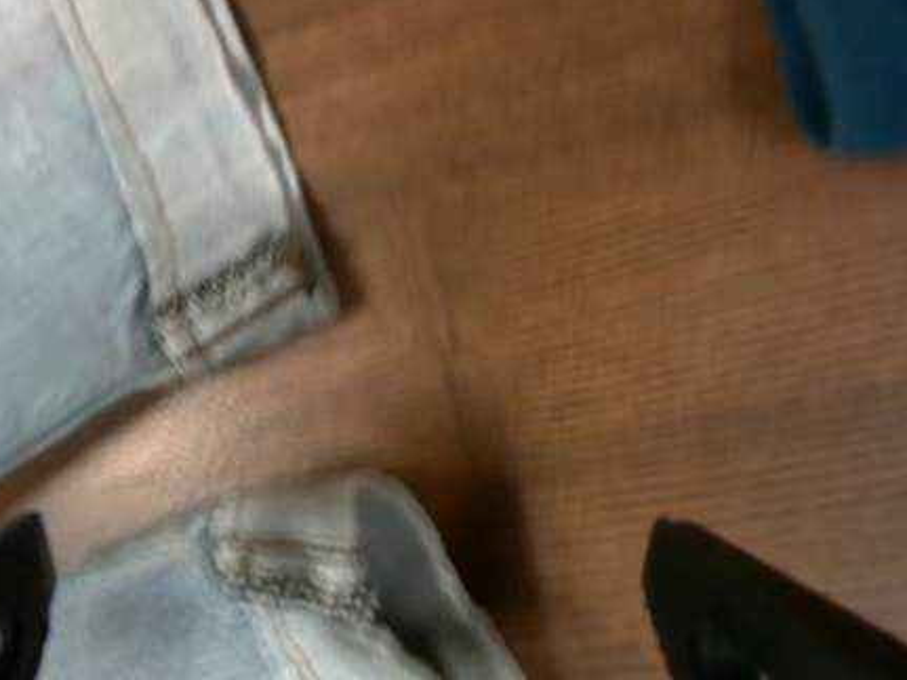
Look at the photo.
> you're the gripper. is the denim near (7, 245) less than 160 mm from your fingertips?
Yep
